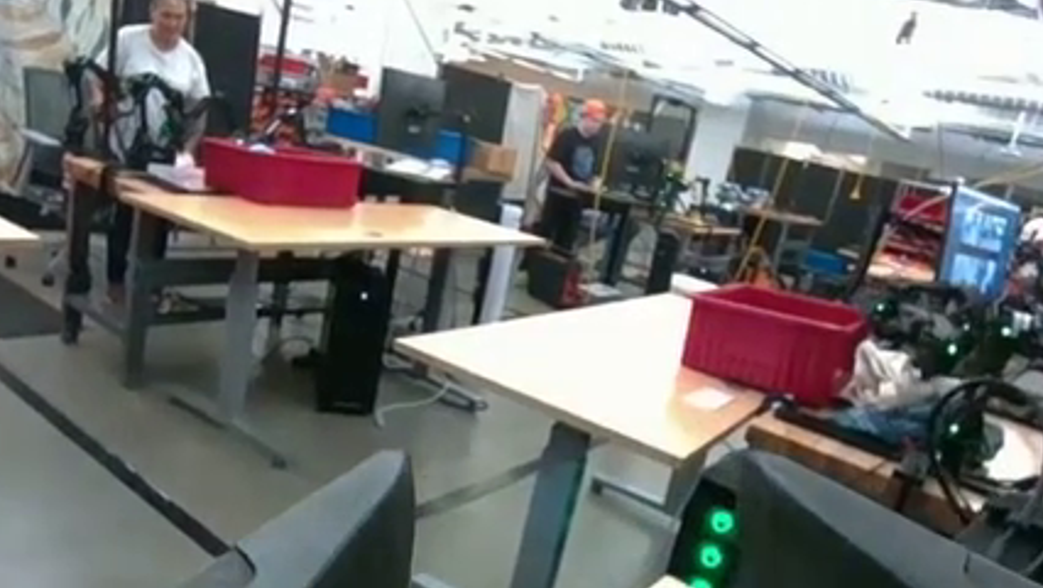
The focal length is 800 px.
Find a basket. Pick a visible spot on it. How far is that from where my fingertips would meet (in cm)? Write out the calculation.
Where the fingertips would meet: pixel (588, 493), depth ≈ 11.0 cm
Basket: pixel (772, 339), depth ≈ 209.4 cm
Forward = object depth − fingertip depth = 209.4 − 11.0 = 198.4 cm
Right of the fingertips ≈ 67.1 cm
Down from the fingertips ≈ -5.8 cm
Total distance = √(forward² + right² + down²) = √(198.4² + 67.1² + (-5.8)²) = 209.5 cm
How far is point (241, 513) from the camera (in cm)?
262.7
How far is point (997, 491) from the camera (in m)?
1.665
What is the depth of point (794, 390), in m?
2.064
